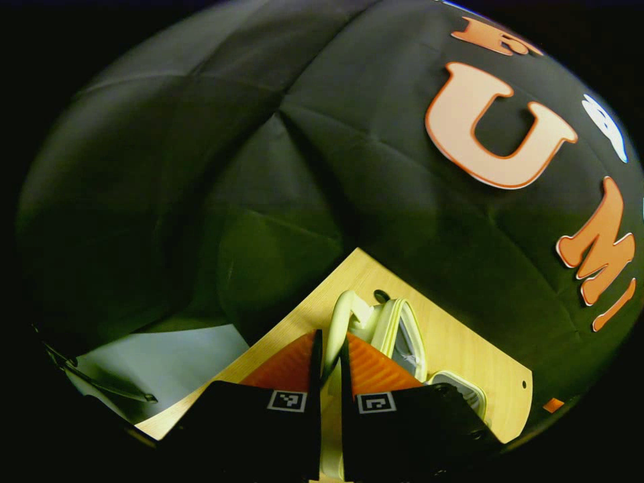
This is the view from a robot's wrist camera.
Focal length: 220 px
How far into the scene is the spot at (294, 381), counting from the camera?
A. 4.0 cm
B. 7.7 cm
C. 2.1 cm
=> B.
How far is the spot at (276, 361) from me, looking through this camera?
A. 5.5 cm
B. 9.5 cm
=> B.
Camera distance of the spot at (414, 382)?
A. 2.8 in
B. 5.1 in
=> A.
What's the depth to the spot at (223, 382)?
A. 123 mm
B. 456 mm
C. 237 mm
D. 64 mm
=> D.
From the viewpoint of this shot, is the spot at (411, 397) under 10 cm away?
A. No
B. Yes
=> B.
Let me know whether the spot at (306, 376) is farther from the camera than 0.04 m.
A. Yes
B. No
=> A.
